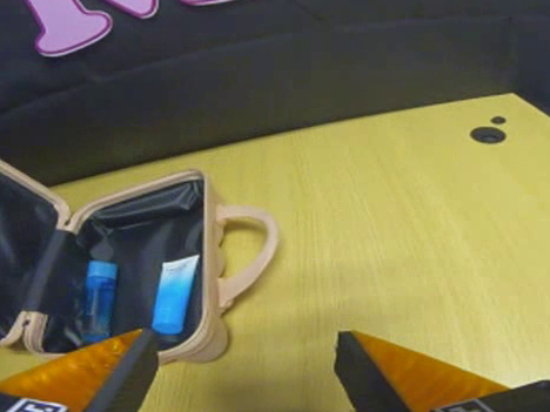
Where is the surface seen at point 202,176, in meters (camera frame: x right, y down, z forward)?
(-0.094, -0.044, 0.463)

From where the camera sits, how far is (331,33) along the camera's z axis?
448mm

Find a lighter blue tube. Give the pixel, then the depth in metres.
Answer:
(174, 296), 0.379 metres

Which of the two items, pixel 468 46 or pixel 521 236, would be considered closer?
pixel 521 236

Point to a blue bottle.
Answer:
(96, 301)

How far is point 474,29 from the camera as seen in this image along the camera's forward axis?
1.409 feet

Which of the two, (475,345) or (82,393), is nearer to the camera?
(82,393)

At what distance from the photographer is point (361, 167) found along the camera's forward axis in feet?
1.598

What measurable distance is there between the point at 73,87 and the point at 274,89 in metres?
0.317

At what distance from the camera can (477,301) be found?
0.926ft

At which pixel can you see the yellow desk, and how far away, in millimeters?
[448,263], 327 millimeters

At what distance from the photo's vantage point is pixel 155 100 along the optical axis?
51.5 centimetres

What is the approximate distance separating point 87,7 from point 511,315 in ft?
2.067

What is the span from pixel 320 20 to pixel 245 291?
0.413 metres

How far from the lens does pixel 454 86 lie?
539 millimetres

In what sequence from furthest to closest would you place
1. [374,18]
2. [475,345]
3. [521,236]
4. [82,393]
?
[374,18] → [521,236] → [475,345] → [82,393]

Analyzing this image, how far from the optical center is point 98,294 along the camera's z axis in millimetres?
404

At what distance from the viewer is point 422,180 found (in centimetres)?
43.3

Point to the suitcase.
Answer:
(37, 257)

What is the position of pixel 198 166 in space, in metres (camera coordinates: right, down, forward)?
(-0.128, -0.077, 0.589)

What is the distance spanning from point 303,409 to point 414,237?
23.0 cm
